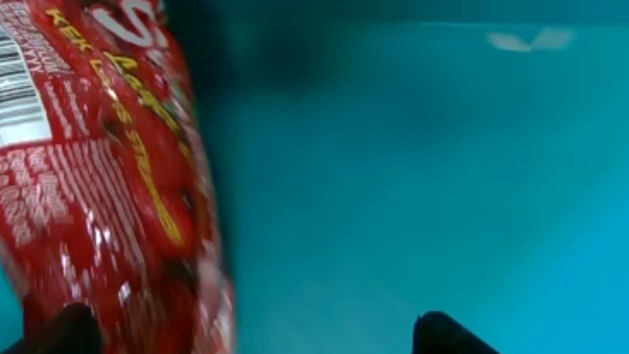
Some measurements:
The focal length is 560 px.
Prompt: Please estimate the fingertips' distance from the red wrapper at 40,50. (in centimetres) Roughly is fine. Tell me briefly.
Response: 6 centimeters away.

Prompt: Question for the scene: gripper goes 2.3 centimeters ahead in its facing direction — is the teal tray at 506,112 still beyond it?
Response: yep

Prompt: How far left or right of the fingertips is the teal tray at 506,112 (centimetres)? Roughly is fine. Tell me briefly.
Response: Maybe 6 centimeters right.

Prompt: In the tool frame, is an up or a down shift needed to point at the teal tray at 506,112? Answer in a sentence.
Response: The gripper should go up.

